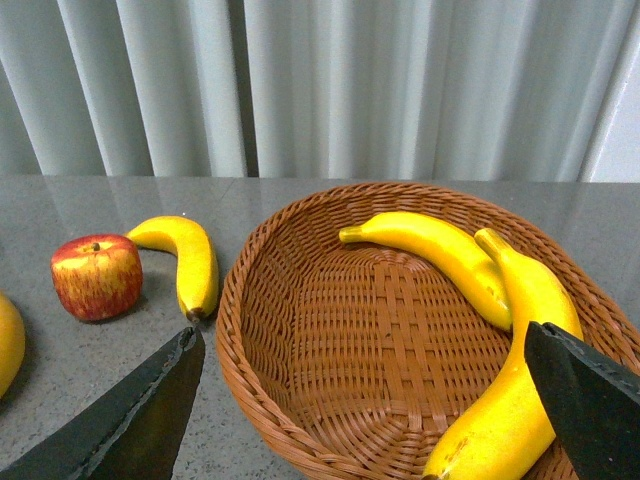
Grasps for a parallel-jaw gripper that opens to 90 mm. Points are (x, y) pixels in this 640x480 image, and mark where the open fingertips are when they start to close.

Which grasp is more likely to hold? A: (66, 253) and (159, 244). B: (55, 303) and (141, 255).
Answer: B

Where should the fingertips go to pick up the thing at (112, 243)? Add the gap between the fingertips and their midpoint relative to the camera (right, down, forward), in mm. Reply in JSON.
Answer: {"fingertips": [[41, 295], [153, 262]], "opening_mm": 90, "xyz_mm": [-191, 29, 345]}

